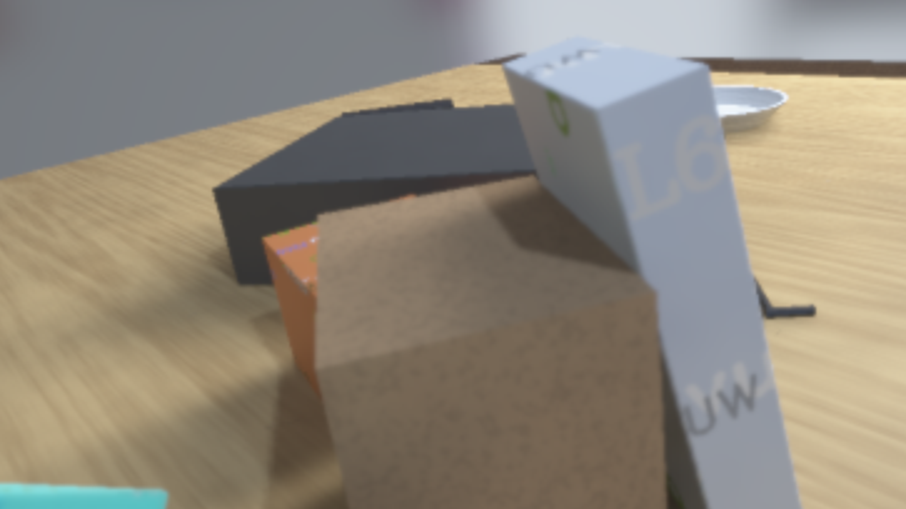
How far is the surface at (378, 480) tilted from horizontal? ~90°
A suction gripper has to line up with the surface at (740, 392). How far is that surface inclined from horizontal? ~90°
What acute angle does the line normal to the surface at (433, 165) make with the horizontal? ~88°
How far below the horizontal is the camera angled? ~23°
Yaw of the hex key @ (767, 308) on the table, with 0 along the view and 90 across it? ~12°
